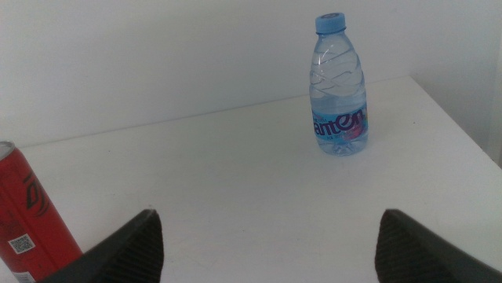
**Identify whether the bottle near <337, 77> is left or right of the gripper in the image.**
right

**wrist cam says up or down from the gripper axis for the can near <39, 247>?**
down

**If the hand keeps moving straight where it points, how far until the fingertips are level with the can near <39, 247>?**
~141 mm

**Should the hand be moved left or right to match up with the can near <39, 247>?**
left

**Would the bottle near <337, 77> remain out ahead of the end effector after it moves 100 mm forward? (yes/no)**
yes

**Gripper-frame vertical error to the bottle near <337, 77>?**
1 mm up

